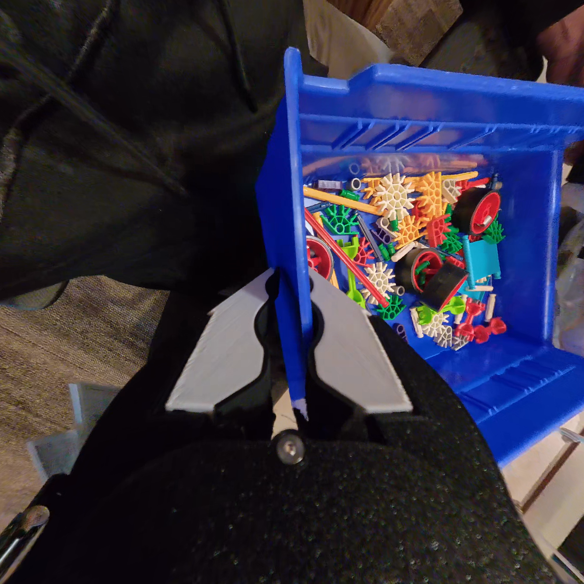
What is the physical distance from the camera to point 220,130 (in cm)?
16.5

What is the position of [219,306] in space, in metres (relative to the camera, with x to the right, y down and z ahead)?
(-0.029, 0.006, 0.098)

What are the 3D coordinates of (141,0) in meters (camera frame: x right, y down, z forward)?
(-0.067, -0.130, 0.109)

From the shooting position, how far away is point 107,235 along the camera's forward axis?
0.157 m

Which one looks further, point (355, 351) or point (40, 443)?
point (40, 443)

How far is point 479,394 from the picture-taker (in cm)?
21.2

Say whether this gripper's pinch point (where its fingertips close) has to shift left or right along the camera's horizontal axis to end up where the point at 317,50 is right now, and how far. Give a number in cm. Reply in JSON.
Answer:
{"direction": "right", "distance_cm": 3.1}

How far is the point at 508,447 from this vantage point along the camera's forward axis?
0.544 feet

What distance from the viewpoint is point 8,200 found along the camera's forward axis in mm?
117

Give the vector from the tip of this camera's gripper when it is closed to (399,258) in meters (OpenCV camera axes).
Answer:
(0.094, -0.015, 0.064)

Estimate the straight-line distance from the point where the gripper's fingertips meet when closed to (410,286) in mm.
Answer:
122

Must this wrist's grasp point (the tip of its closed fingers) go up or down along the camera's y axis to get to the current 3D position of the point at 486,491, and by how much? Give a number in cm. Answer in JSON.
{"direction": "down", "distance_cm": 5.4}

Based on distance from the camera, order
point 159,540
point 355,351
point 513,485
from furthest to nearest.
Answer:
point 513,485 > point 355,351 > point 159,540

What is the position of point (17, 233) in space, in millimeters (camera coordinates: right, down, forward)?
(-139, -30, 124)

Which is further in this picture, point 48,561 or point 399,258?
point 399,258

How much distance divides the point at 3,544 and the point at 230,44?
48.0 cm

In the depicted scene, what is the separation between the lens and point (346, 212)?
19.6 centimetres

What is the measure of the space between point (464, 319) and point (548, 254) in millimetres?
94

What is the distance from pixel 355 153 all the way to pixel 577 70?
24.3 cm

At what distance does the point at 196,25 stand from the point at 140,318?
1002 mm

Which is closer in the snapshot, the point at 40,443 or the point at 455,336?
the point at 455,336

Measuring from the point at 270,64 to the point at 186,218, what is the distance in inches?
4.95

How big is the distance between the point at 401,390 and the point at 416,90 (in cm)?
11.6

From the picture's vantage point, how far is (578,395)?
198 millimetres

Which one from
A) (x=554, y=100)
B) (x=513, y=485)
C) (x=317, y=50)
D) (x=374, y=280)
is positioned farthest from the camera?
(x=513, y=485)

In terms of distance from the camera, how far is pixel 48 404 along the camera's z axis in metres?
0.916

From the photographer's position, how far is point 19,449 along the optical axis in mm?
914
